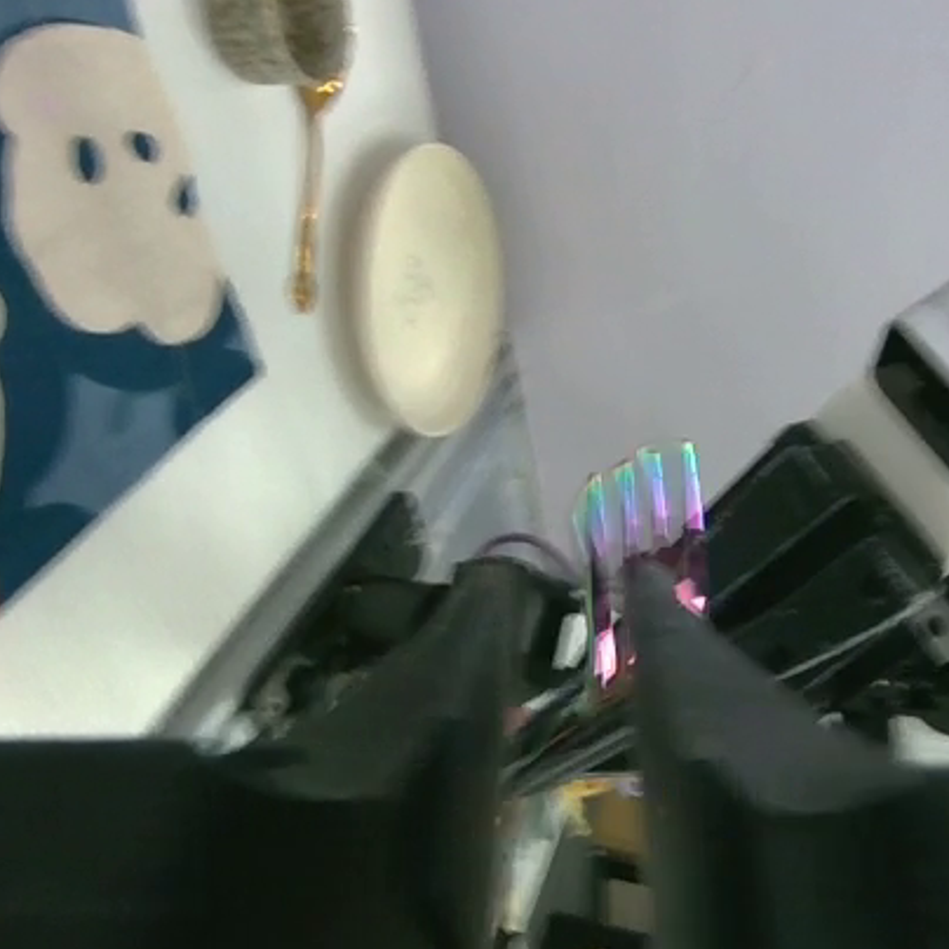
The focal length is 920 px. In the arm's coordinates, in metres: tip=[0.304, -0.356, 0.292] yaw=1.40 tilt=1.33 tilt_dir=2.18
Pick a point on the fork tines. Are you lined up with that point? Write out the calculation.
Fork tines: pixel (642, 503)
Where the gripper would land, going straight down: left of the image
Error right in the image ≈ 0.009 m
Error up in the image ≈ 0.013 m
Image right, in the arm's axes = (cos(yaw), sin(yaw)) = (cos(1.40), sin(1.40)) = (0.170, 0.985)
Image up, in the arm's axes = (-sin(yaw), cos(yaw)) = (-0.985, 0.170)
Move = error right × image right + error up × image up = 0.009 × (0.170, 0.985) + 0.013 × (-0.985, 0.170) = (-0.011, 0.011) m
New position = tip + move = (0.304, -0.356) + (-0.011, 0.011) = (0.293, -0.345) m
Length of the move = √((-0.011)² + 0.011²) = 0.016 m
Lined up (within 0.02 m)? 0.016 < 0.02, so yes
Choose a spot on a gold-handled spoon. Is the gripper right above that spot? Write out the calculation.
Gold-handled spoon: pixel (306, 196)
Where the gripper would land, going straight down: left of the image
Error right in the image ≈ 0.321 m
Error up in the image ≈ 0.128 m
Image right, in the arm's axes = (cos(yaw), sin(yaw)) = (cos(1.40), sin(1.40)) = (0.170, 0.985)
Image up, in the arm's axes = (-sin(yaw), cos(yaw)) = (-0.985, 0.170)
Move = error right × image right + error up × image up = 0.321 × (0.170, 0.985) + 0.128 × (-0.985, 0.170) = (-0.072, 0.338) m
New position = tip + move = (0.304, -0.356) + (-0.072, 0.338) = (0.232, -0.018) m
Length of the move = √((-0.072)² + 0.338²) = 0.346 m
Lined up (within 0.02 m)? 0.346 ≥ 0.02, so no
